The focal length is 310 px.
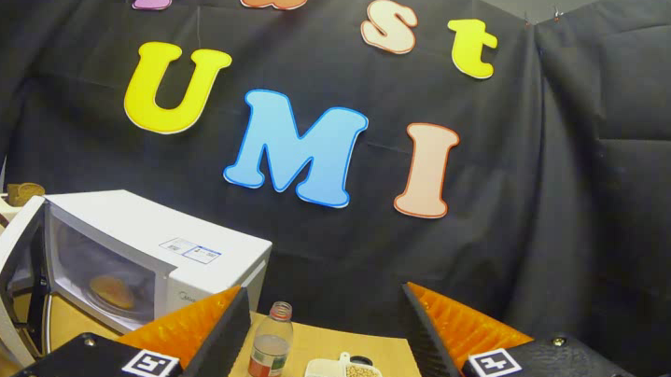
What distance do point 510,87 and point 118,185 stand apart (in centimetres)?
132.3

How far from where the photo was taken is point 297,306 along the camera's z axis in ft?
2.750

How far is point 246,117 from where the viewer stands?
2.611ft

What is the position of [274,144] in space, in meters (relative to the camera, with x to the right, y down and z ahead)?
(-0.168, -0.138, 0.806)

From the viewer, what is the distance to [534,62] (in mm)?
780

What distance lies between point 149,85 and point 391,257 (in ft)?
3.106

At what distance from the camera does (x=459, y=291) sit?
2.706ft

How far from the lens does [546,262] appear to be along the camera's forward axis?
62.2cm

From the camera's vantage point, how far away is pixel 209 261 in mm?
424

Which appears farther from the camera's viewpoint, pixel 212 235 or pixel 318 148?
pixel 318 148

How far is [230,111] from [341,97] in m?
0.321

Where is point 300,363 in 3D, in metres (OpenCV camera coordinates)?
(-0.070, 0.436, 0.548)

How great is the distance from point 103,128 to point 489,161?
48.62 inches

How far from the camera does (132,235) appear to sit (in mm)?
398

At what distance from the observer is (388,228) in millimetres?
835

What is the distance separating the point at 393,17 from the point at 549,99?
58.9 centimetres

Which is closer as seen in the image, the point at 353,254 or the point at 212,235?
the point at 212,235

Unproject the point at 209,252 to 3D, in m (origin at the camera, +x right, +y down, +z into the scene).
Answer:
(-0.210, 0.126, 0.463)

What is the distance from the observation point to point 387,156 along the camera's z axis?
82.9 cm

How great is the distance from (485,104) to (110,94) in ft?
4.002

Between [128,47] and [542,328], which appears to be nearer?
[542,328]
